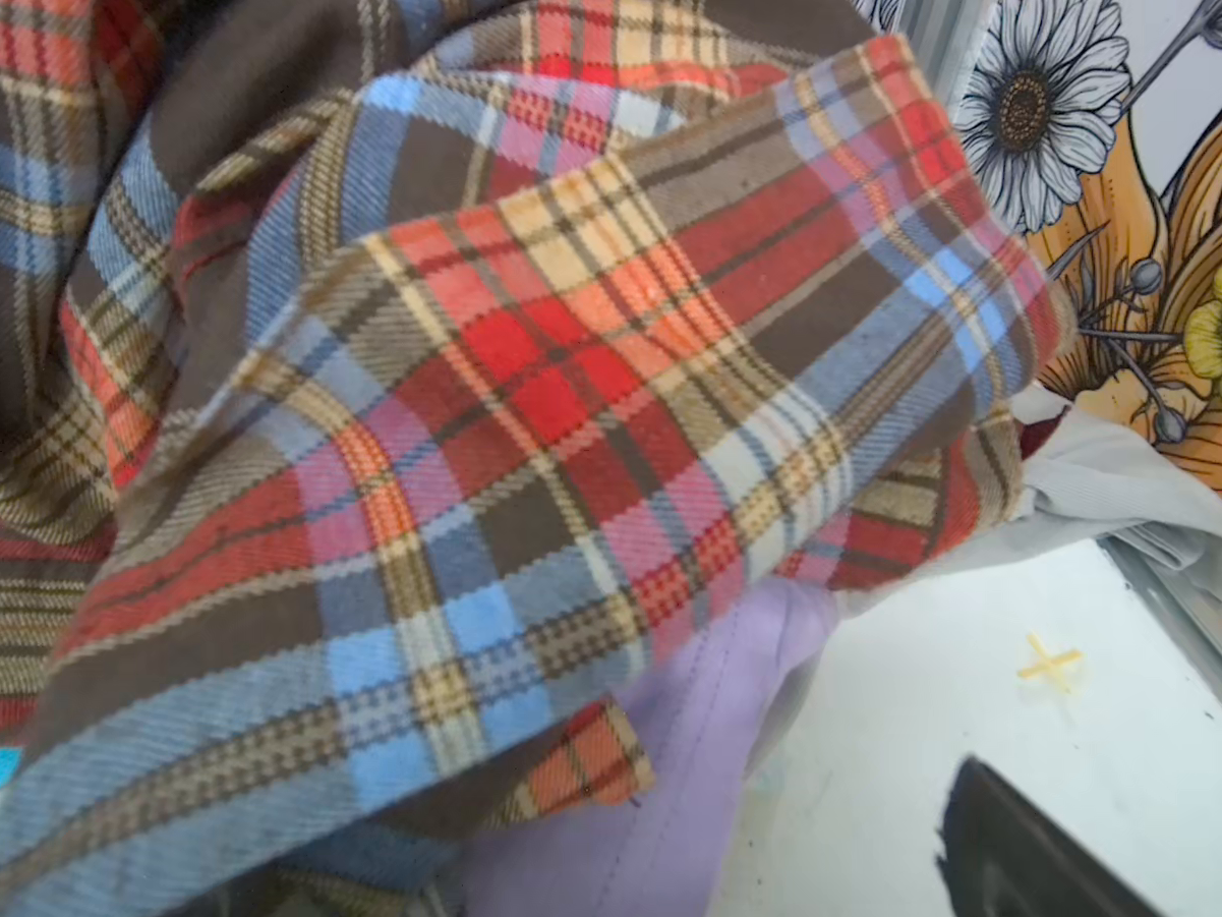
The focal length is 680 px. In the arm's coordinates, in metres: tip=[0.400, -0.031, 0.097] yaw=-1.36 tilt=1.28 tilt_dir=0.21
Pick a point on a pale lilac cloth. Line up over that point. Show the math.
Pale lilac cloth: pixel (586, 890)
Spot straight below the gripper: (592, 906)
Error right in the image ≈ -0.002 m
Error up in the image ≈ 0.002 m
Image right, in the arm's axes = (cos(yaw), sin(yaw)) = (cos(-1.36), sin(-1.36)) = (0.209, -0.978)
Image up, in the arm's axes = (-sin(yaw), cos(yaw)) = (0.978, 0.209)
Move = error right · image right + error up · image up = -0.002 · (0.209, -0.978) + 0.002 · (0.978, 0.209) = (0.002, 0.002) m
Target = tip + move = (0.400, -0.031) + (0.002, 0.002) = (0.402, -0.029) m
Distance to move = √(0.002² + 0.002²) = 0.003 m
Lined up before moving (within 0.02 m)? 0.003 < 0.02, so yes
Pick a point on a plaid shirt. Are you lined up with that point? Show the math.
Plaid shirt: pixel (634, 342)
Spot straight below the gripper: (592, 906)
Error right in the image ≈ 0.004 m
Error up in the image ≈ 0.036 m
Image right, in the arm's axes = (cos(yaw), sin(yaw)) = (cos(-1.36), sin(-1.36)) = (0.209, -0.978)
Image up, in the arm's axes = (-sin(yaw), cos(yaw)) = (0.978, 0.209)
Move = error right · image right + error up · image up = 0.004 · (0.209, -0.978) + 0.036 · (0.978, 0.209) = (0.036, 0.004) m
Target = tip + move = (0.400, -0.031) + (0.036, 0.004) = (0.436, -0.027) m
Distance to move = √(0.036² + 0.004²) = 0.036 m
Lined up (within 0.02 m)? 0.036 ≥ 0.02, so no
